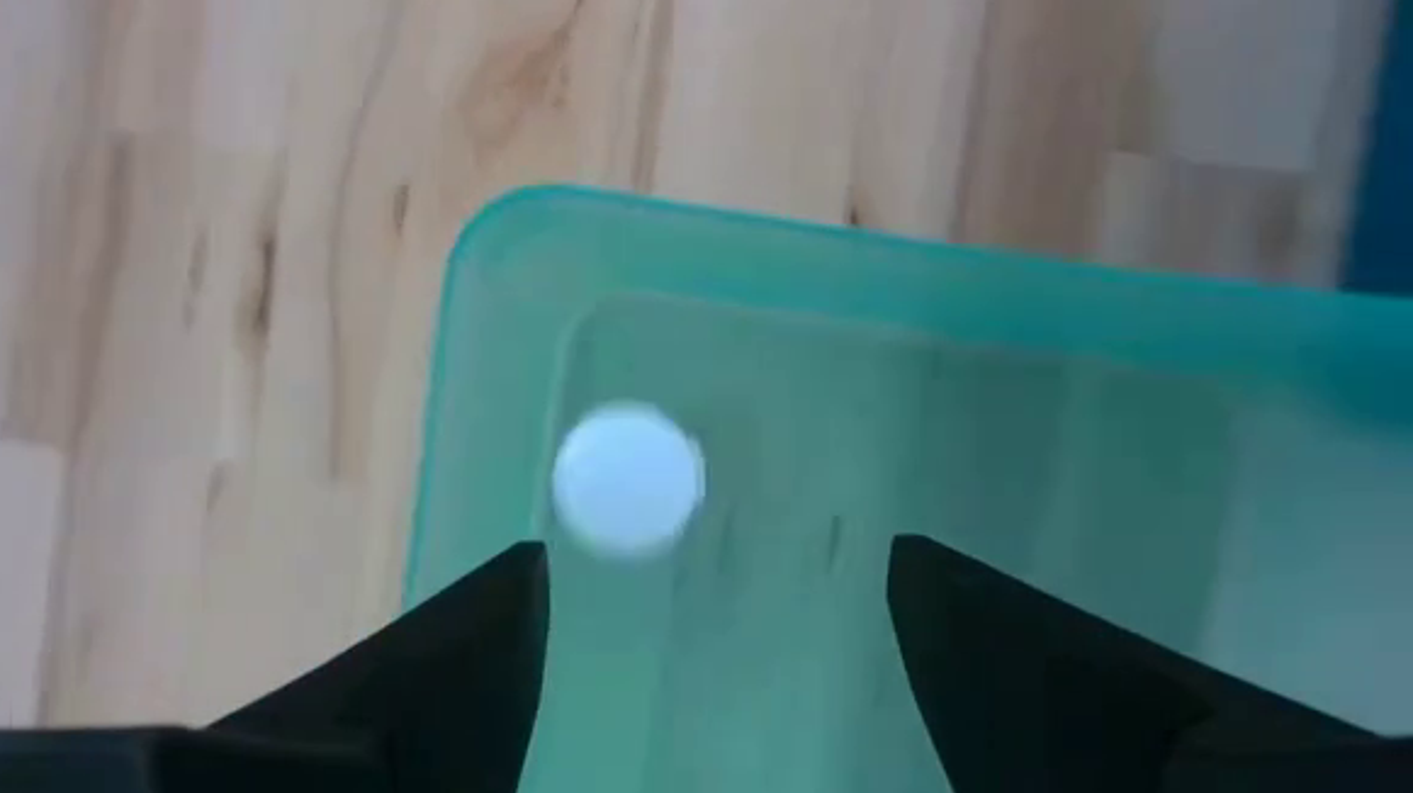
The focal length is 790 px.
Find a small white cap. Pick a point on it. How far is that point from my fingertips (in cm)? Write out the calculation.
Where the fingertips would meet: pixel (715, 574), depth ≈ 11.0 cm
Small white cap: pixel (626, 463), depth ≈ 14.0 cm
Forward = object depth - fingertip depth = 14.0 - 11.0 = 3.0 cm
Right of the fingertips ≈ -1.3 cm
Down from the fingertips ≈ -1.4 cm
Straight-line distance = √(forward² + right² + down²) = √(3.0² + (-1.3)² + (-1.4)²) = 3.6 cm
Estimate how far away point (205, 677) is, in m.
0.22
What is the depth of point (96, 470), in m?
0.22
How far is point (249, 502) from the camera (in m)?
0.22
